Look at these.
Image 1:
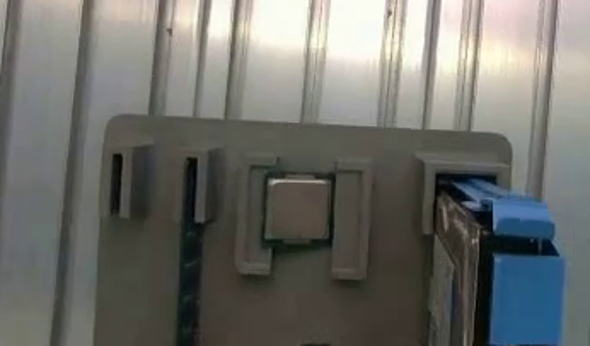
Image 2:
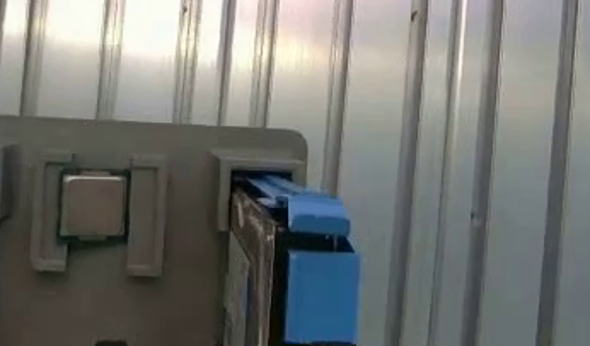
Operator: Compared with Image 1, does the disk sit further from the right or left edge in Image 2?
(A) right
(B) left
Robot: A
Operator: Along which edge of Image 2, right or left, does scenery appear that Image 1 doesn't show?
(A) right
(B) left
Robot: A
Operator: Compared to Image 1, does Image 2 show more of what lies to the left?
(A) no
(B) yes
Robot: A
